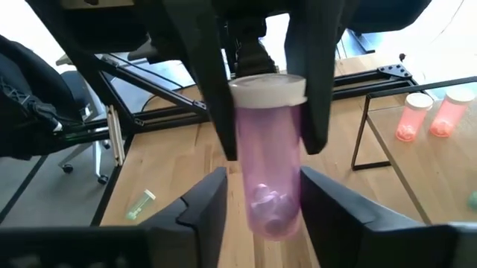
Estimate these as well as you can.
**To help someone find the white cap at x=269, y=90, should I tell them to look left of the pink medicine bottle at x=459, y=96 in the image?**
Yes.

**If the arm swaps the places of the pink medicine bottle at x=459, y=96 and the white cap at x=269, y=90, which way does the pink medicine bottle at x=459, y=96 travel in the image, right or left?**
Left.

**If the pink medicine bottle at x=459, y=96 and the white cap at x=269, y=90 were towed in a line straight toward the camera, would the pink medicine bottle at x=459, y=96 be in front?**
No.

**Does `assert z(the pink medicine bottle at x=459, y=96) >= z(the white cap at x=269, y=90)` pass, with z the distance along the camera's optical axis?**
Yes.

